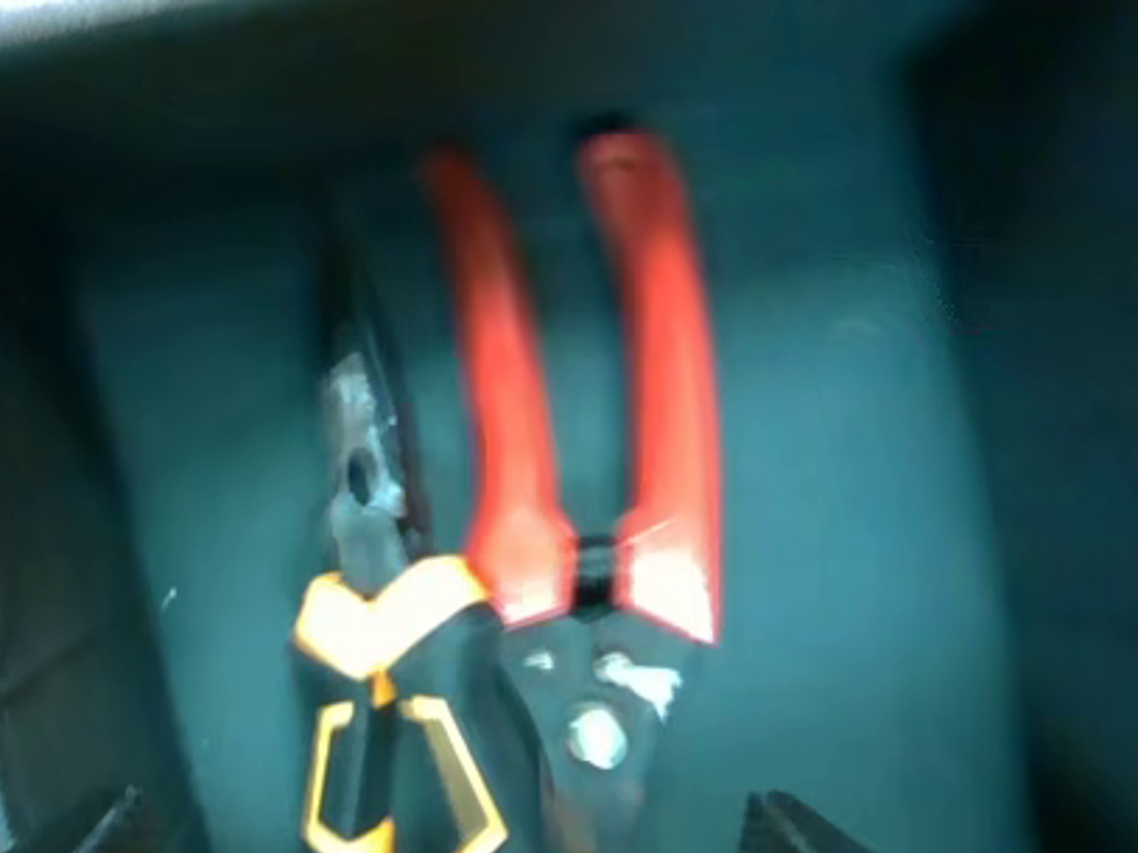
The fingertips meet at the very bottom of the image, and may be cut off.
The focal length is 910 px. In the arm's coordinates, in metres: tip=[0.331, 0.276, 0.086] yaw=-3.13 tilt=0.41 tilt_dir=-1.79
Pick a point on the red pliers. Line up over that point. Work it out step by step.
Red pliers: at (608, 599)
Going straight down, the gripper lands at: (411, 686)
Offset right in the picture ≈ 0.039 m
Offset up in the picture ≈ 0.014 m
Picture right, in the arm's axes = (cos(yaw), sin(yaw)) = (cos(-3.13), sin(-3.13)) = (-1.000, -0.012)
Picture up, in the arm's axes = (-sin(yaw), cos(yaw)) = (0.012, -1.000)
Move = offset right × picture right + offset up × picture up = 0.039 × (-1.000, -0.012) + 0.014 × (0.012, -1.000) = (-0.039, -0.014) m
New position = tip + move = (0.331, 0.276) + (-0.039, -0.014) = (0.292, 0.262) m
Length of the move = √((-0.039)² + (-0.014)²) = 0.041 m
Lined up to begin with (within 0.02 m)? 0.041 ≥ 0.02, so no
